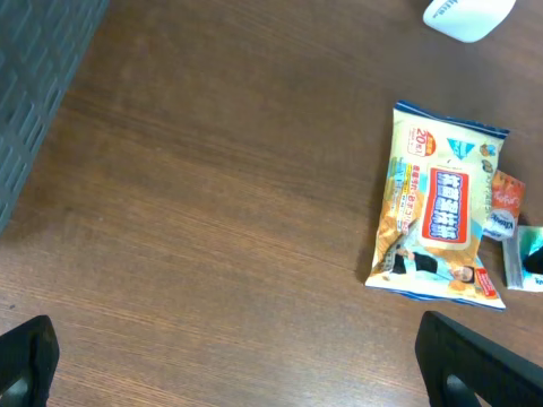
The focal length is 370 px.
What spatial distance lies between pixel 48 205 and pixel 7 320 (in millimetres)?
108

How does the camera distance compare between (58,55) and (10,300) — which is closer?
(58,55)

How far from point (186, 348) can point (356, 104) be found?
0.335 meters

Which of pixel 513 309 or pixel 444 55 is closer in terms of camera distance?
pixel 513 309

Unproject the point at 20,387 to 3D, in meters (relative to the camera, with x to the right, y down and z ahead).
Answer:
(-0.057, 0.042, 0.078)

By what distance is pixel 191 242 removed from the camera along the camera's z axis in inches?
14.31

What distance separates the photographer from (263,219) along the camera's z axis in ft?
1.279

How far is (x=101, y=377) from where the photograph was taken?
0.317 metres

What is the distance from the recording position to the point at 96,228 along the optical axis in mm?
340

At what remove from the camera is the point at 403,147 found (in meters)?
0.422

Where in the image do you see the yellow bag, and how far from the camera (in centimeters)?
[442, 210], 41.4 centimeters

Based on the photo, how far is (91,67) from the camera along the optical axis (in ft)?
1.208

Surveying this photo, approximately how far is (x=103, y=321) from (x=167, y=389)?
0.285 feet

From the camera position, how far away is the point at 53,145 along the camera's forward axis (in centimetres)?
34.2

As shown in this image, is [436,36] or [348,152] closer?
[348,152]

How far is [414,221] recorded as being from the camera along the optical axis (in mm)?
409

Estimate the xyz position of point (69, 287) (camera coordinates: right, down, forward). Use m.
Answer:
(-0.187, 0.078, 0.323)

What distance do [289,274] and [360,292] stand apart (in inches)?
3.26
